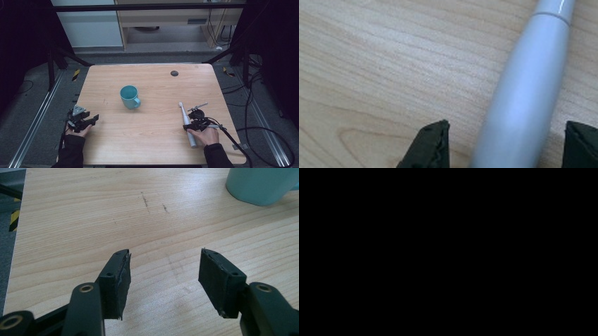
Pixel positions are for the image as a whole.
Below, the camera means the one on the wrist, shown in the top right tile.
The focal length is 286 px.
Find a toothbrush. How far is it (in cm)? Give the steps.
Pixel: (519, 119)
Edges: (487, 118), (544, 137)
Apparent span = sqrt((544 - 487)^2 + (137 - 118)^2) = 60 px
Physical span ≈ 2.3 cm
Depth = focal length * physical span / apparent span = 286 * 2.3 / 60 = 11.0 cm
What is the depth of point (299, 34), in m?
0.142
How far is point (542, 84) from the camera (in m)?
0.107
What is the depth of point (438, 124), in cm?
9.5
